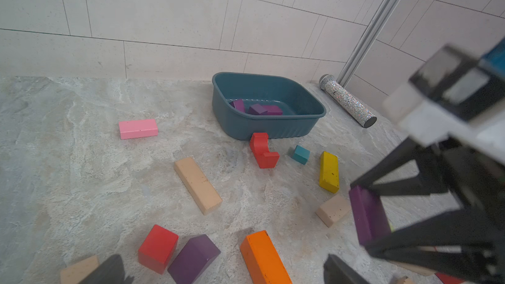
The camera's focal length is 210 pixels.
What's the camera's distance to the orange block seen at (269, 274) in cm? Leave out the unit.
21.9
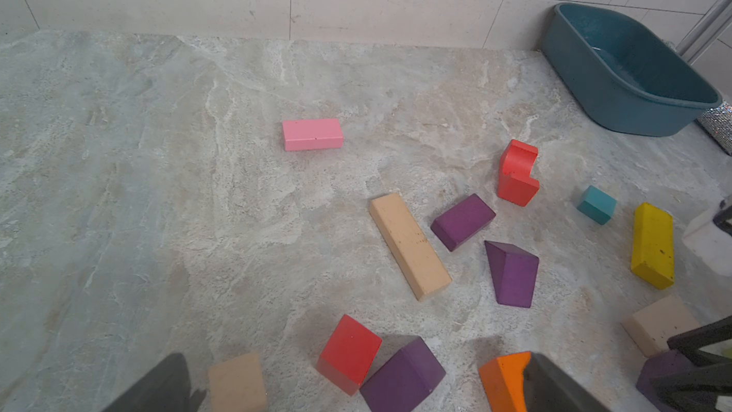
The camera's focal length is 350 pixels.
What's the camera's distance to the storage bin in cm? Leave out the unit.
56.1
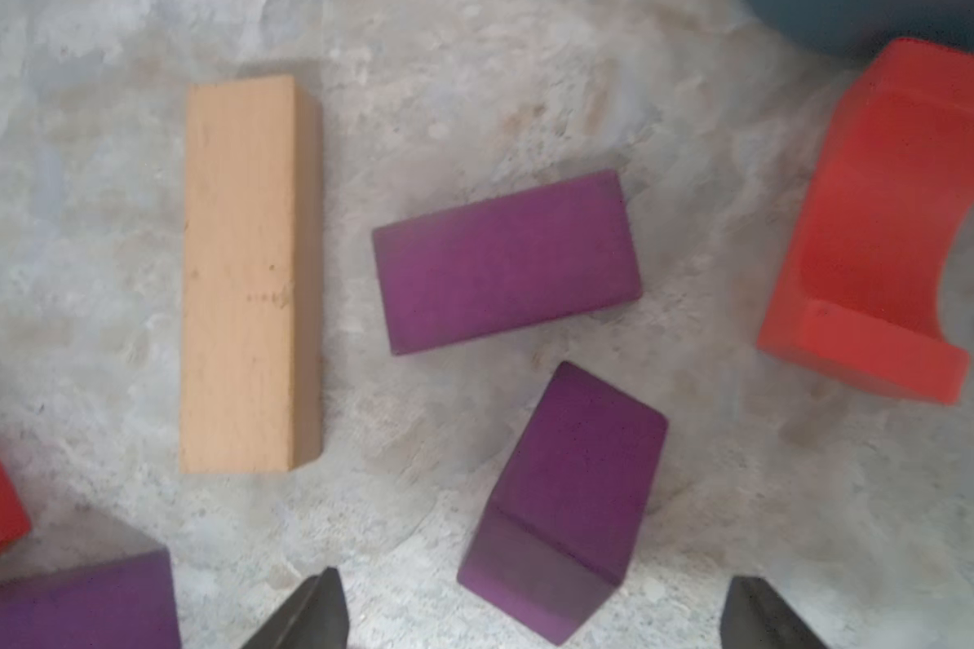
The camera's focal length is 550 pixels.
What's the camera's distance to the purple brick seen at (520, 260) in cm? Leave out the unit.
12.5
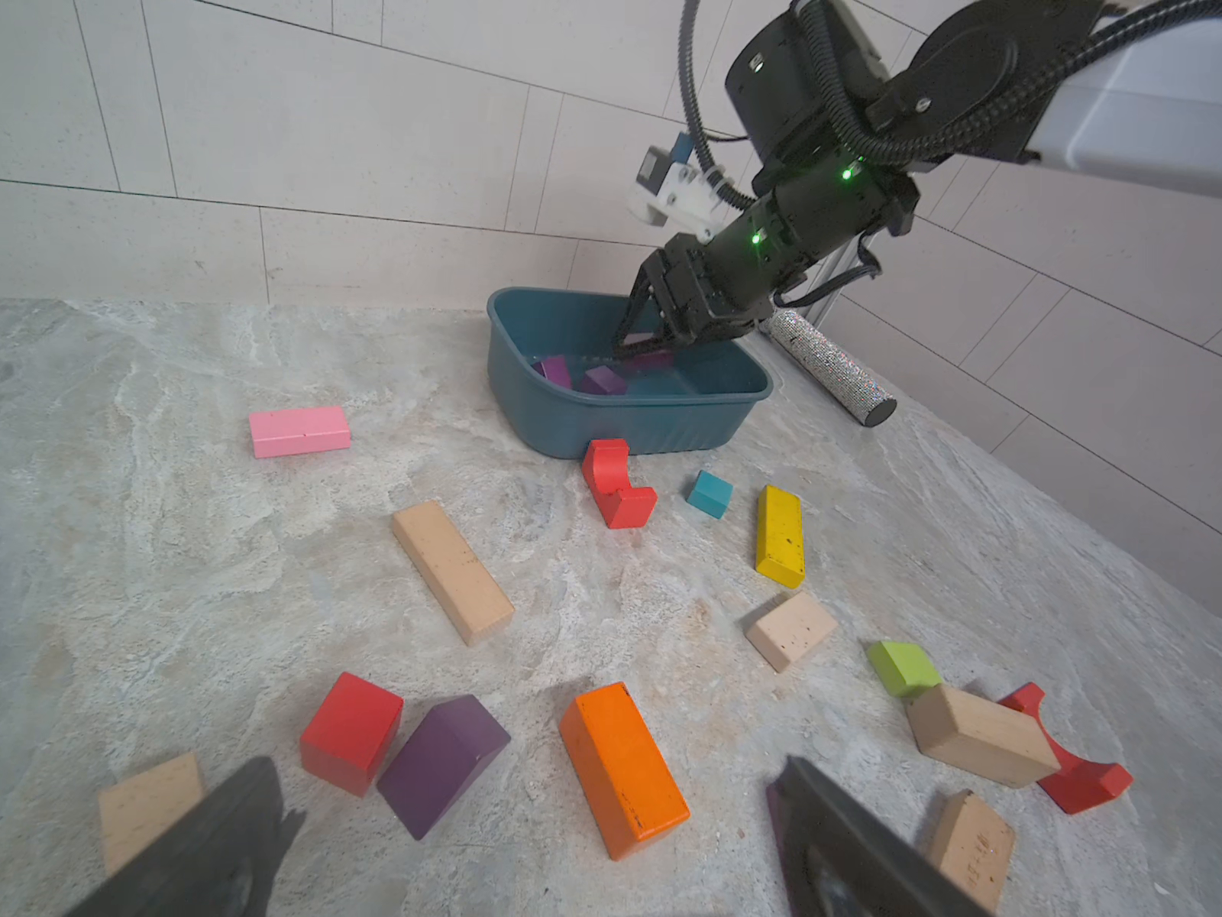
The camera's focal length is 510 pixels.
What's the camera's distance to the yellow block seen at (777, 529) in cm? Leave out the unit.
38.1
